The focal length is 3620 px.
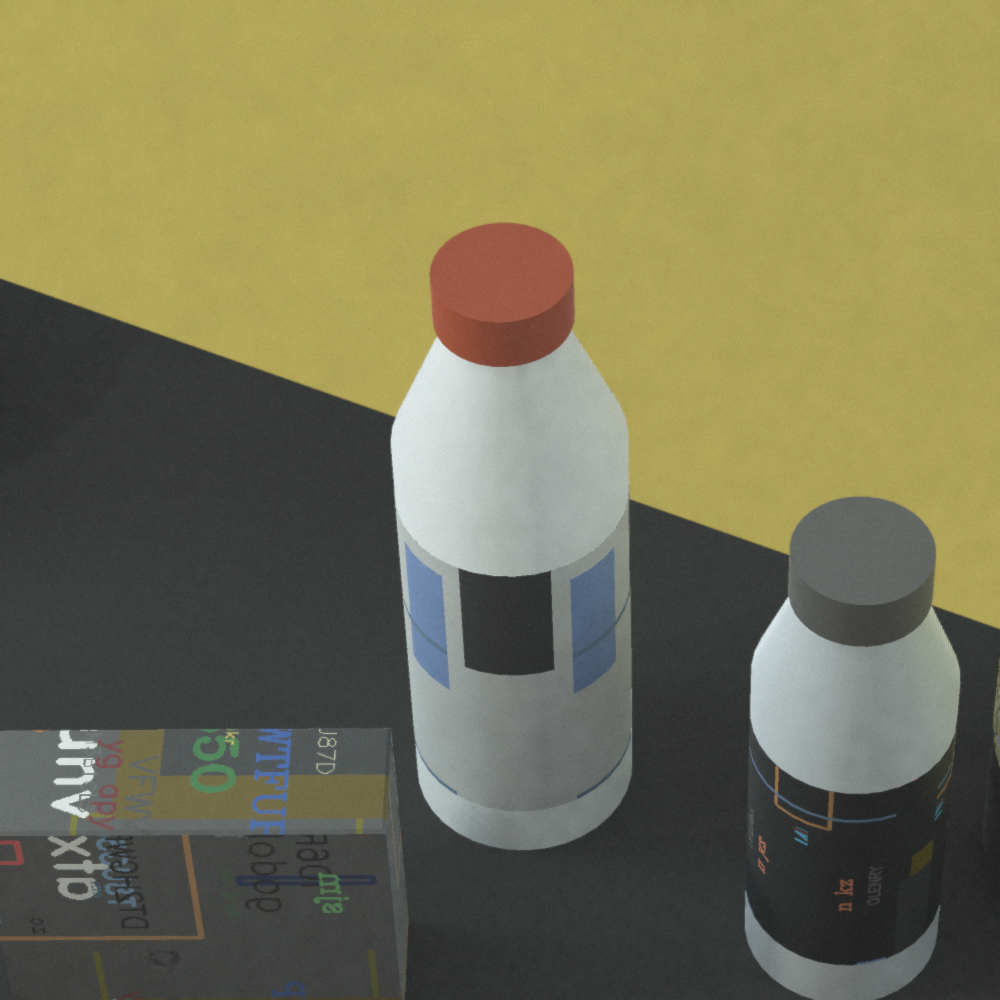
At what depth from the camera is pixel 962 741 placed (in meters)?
0.872

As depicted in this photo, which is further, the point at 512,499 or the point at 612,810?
the point at 612,810

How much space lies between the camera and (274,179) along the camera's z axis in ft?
6.993

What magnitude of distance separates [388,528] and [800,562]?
207 millimetres

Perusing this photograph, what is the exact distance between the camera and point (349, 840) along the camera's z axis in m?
0.772

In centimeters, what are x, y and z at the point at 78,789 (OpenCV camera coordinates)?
(-9.1, 6.2, 78.0)

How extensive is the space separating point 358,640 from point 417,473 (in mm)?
132

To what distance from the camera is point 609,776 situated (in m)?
0.849

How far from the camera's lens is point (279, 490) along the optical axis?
93.6 cm

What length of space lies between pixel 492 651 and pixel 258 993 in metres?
0.095

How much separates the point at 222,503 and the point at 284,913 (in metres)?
0.170

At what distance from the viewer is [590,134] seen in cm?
214.9

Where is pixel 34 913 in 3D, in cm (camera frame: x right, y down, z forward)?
(-10.2, 9.1, 79.4)

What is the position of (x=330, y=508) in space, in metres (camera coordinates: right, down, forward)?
(-0.044, 0.002, 0.931)

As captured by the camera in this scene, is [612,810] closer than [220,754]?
No

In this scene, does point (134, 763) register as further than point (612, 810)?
No

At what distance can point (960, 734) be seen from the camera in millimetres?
874

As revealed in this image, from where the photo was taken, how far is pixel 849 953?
2.649 feet

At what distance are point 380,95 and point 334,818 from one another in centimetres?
144.1

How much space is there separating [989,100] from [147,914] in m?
1.451

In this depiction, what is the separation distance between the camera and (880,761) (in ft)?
2.486
